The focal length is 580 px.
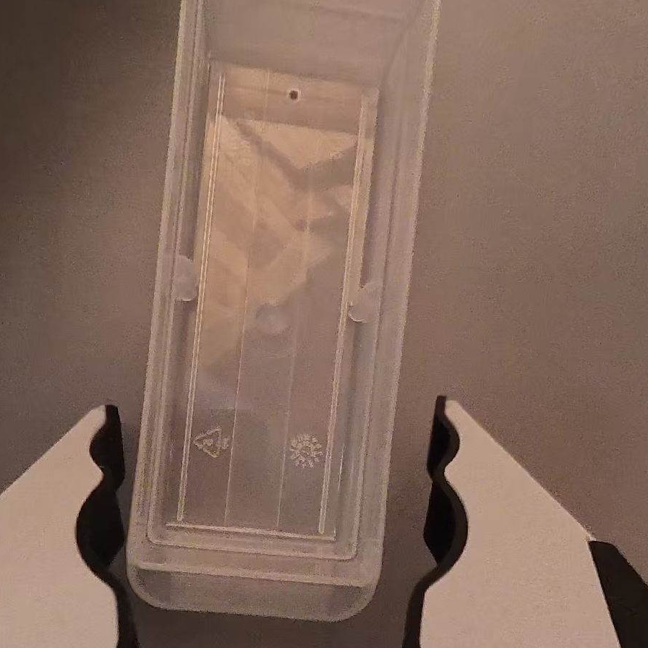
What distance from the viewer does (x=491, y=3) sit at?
0.199m

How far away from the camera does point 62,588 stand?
7.3 cm

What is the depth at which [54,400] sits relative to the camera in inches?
6.06

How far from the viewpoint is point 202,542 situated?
5.54 inches

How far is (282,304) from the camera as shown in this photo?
16.8 centimetres

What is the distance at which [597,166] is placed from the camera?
7.65 inches
